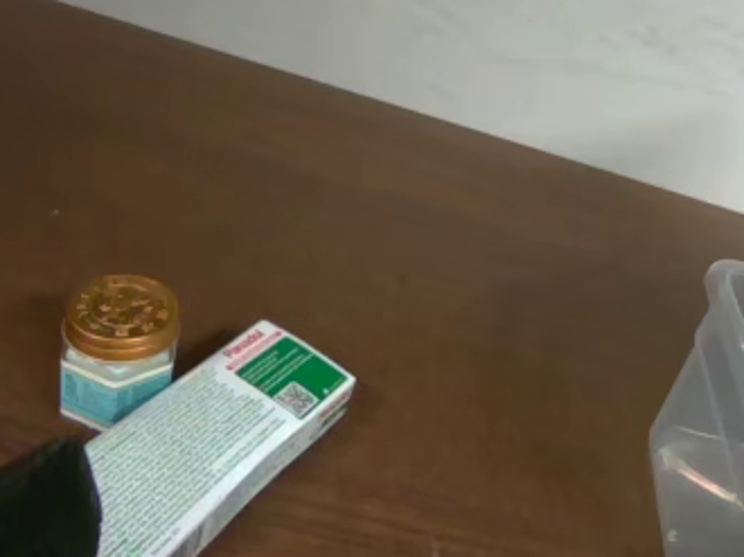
Please report the distance between the lens and the gold lid. -> 26.6 cm
fingertips—the box at (188, 458) distance? -> 18.5 cm
Left or right: which way must the jaws travel to line up with the gold lid? -> left
